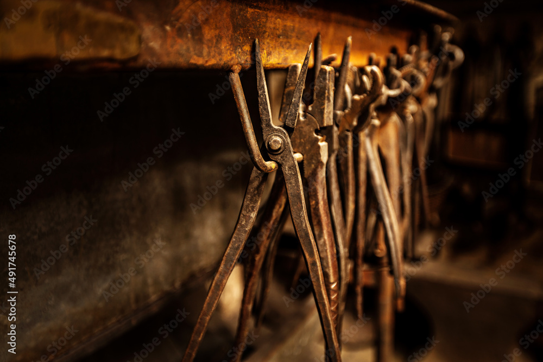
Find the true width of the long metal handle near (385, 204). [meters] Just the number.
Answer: 0.020
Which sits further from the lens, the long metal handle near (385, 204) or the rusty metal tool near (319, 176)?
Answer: long metal handle
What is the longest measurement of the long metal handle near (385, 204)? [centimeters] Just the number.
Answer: 30.0
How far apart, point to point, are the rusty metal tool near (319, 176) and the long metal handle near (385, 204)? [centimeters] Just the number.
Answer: 23.8
